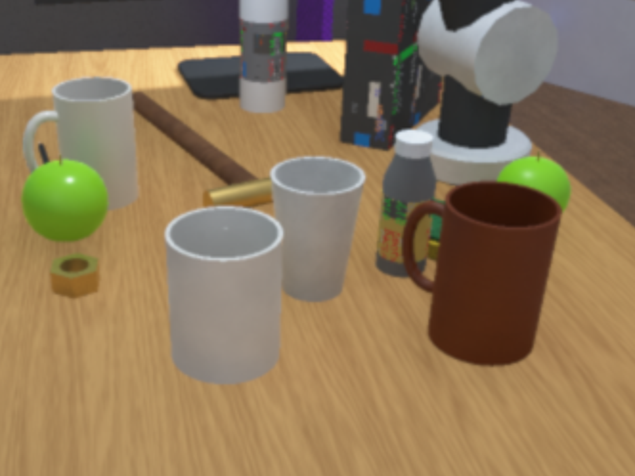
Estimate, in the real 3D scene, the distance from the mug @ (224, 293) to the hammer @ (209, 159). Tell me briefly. Roughly 38.1cm.
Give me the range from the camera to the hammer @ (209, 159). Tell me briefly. About 93.6cm.
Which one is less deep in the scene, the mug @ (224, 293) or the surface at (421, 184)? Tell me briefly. Going with the mug @ (224, 293).
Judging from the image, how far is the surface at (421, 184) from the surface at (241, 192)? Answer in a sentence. That's roughly 20.7cm.
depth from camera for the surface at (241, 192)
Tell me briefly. Maybe 85.6cm.
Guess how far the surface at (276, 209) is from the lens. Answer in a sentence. It's about 69.5cm away.
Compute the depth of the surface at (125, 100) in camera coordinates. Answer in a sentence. It's roughly 82.8cm from the lens.
